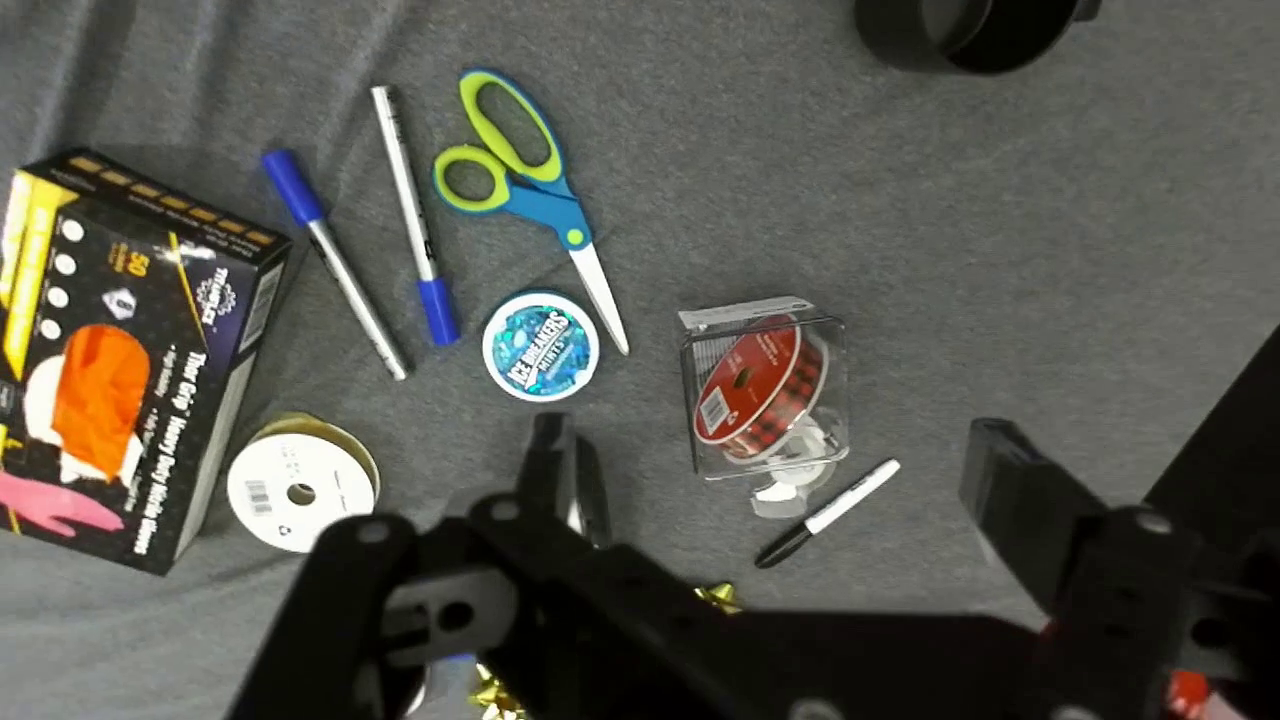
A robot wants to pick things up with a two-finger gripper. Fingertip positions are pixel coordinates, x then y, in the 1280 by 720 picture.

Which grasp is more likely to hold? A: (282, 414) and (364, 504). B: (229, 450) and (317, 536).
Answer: A

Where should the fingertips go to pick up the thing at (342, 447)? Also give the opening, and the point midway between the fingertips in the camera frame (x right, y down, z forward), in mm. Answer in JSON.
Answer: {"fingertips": [[292, 413], [333, 516]], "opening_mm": 88, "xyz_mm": [-236, 75, 531]}

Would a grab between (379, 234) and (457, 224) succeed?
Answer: Yes

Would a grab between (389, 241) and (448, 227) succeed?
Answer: Yes

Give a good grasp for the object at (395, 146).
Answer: [[388, 226], [443, 217]]

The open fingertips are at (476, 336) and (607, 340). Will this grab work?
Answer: Yes

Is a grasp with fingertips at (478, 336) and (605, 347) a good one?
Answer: Yes

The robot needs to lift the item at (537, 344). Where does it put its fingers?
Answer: [[477, 333], [607, 346]]

